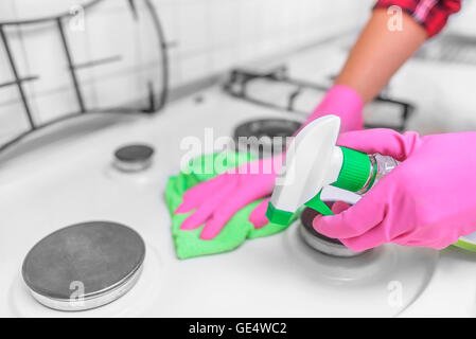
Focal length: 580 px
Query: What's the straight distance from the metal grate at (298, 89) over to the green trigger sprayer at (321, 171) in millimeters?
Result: Around 419 mm
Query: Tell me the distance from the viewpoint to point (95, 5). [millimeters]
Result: Around 645 mm
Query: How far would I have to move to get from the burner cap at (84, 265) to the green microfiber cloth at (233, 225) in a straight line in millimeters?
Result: Around 138 mm
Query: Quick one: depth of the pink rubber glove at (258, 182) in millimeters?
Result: Around 550 mm
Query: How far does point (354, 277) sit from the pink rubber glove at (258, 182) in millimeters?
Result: Around 127 mm
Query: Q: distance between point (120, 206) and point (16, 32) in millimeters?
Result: Around 203 mm
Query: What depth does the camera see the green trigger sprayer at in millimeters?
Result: Around 428 mm
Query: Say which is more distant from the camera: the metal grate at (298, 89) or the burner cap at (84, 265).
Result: The metal grate
